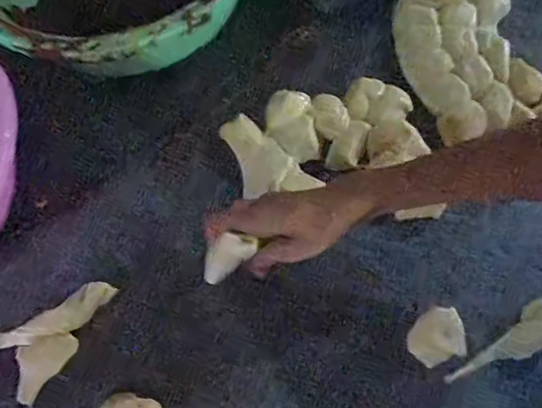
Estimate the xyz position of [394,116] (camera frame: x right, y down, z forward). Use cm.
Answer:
(13.8, -9.8, 58.6)

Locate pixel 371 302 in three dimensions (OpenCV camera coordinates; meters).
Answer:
(0.100, 0.097, 0.520)

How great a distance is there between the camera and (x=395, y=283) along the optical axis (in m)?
0.523

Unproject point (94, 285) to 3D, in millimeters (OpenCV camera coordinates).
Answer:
(-182, 83, 540)

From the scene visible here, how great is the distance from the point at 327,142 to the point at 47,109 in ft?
0.994

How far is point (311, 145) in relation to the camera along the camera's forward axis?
23.17 inches

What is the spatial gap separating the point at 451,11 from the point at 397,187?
9.38 inches

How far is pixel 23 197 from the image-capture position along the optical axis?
1.826ft

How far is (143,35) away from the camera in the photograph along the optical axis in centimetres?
50.6

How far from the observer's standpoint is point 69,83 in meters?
0.561

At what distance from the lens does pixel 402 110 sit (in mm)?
587

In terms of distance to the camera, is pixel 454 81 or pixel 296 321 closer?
pixel 296 321

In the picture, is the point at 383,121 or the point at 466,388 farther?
the point at 383,121

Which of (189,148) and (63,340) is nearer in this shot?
(63,340)

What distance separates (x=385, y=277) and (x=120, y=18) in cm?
54.6

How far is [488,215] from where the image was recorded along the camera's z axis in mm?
532

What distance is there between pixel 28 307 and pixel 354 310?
33.4 centimetres

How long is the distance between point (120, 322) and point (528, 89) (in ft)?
1.665

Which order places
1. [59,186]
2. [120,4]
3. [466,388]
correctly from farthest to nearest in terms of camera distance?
[120,4] > [59,186] > [466,388]

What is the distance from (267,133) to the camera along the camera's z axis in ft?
1.963

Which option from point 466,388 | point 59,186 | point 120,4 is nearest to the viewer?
point 466,388

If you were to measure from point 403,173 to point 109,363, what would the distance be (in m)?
0.354

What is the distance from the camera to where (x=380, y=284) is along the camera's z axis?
1.720 feet
